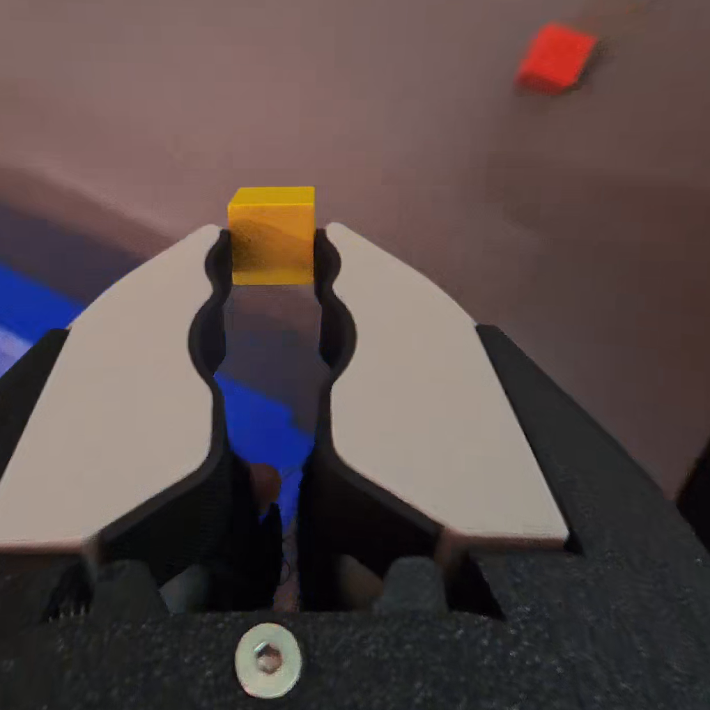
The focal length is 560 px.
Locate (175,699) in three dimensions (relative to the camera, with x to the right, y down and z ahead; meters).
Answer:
(-0.016, 0.029, 0.050)

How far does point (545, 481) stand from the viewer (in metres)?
0.077

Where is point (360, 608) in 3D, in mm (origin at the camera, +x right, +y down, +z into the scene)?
(-2, 112, 281)

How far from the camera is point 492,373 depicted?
9.1 cm

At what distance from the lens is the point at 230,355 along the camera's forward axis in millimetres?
284

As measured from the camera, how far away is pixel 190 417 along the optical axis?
0.078m

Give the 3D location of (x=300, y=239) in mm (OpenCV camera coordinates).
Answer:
(-14, -28, 128)

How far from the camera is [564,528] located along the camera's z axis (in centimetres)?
7.2

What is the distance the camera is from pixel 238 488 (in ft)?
0.628

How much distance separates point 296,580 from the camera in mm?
289

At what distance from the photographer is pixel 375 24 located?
9.69 inches

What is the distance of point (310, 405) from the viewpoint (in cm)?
28.8
